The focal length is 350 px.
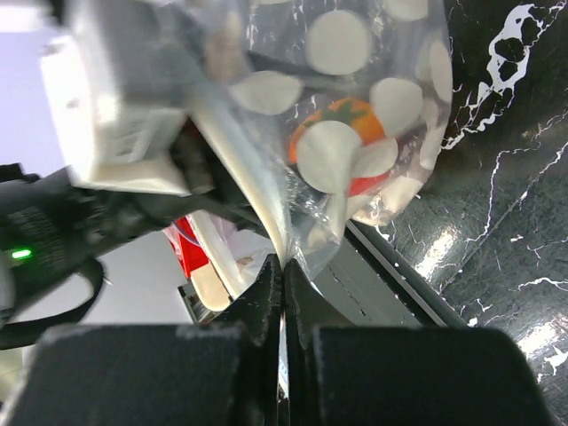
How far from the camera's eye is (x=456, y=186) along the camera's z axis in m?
0.24

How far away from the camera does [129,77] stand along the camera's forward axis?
3.97 inches

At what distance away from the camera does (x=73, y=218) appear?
6.65 inches

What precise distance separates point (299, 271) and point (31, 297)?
11.7 centimetres

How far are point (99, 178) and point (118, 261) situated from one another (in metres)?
2.52

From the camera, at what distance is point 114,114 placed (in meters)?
0.10

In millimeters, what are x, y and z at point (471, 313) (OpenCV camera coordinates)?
(143, 75, 268)

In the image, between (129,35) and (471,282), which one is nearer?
(129,35)

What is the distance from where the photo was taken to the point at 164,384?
31 mm

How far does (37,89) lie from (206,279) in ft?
3.60

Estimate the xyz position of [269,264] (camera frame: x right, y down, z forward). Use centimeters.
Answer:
(-0.7, 1.8, 13.0)

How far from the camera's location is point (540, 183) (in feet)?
0.64

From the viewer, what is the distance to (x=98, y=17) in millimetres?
100

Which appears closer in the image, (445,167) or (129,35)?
(129,35)

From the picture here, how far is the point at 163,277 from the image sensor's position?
2.44 meters

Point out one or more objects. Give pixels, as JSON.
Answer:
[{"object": "zip-top bag", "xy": [404, 169]}]

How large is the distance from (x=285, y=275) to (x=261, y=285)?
0.044 feet

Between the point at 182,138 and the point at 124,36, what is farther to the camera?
the point at 182,138
